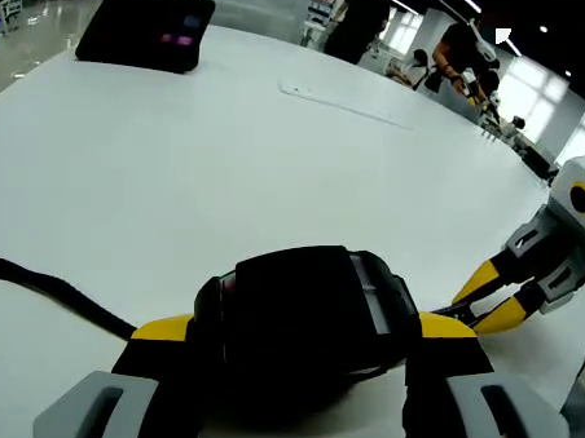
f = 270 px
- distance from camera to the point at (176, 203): 0.198 m
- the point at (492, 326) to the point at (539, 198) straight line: 0.946 m
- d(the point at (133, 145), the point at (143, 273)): 0.140 m
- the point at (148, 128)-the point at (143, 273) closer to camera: The point at (143, 273)
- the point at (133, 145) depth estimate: 0.225 m
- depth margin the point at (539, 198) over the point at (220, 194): 0.485 m
